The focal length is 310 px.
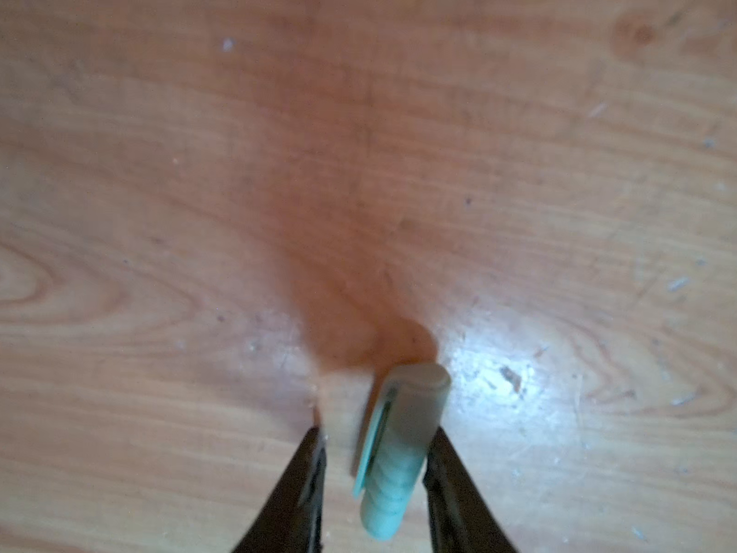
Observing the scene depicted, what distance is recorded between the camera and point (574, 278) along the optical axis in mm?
75

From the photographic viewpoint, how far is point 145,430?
0.335 ft

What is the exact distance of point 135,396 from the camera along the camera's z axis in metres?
0.10

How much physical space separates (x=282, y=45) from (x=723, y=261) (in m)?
0.11

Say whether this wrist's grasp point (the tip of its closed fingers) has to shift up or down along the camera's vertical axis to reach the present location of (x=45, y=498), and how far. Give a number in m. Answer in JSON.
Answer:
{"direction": "down", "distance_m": 0.029}

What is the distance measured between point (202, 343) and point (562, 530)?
13.6cm

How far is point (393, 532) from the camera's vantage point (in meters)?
0.10

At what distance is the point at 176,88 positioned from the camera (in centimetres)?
6.3

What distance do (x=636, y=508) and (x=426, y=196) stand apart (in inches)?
4.92

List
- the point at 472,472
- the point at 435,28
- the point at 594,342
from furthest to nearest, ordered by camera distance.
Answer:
the point at 472,472 → the point at 594,342 → the point at 435,28

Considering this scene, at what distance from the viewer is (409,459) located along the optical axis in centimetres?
8.7

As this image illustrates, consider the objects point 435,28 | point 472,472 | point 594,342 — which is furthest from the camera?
point 472,472

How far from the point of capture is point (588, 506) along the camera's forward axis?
107 millimetres

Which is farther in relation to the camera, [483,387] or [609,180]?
[483,387]

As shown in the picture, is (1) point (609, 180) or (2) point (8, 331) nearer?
(1) point (609, 180)

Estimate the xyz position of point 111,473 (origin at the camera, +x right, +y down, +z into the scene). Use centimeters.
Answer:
(-9.0, 6.4, 11.2)

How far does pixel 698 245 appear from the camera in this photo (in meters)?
0.07

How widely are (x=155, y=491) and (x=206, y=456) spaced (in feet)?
0.10

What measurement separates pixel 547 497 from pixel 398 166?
4.45 inches

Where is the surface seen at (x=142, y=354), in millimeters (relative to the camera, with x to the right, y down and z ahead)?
(-65, 21, 90)

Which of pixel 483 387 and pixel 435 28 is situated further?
pixel 483 387

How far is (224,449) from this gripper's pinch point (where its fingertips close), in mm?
48

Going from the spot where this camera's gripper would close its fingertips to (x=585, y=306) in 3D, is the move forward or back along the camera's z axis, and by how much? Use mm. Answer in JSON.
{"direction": "back", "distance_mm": 18}

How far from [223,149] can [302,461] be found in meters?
0.07

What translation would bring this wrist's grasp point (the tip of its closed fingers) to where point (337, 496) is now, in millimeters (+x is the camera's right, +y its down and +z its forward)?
(-11, 24, 15)

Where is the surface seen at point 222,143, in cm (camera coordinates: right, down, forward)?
(-3.1, -2.7, 6.6)

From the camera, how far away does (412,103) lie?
62 mm
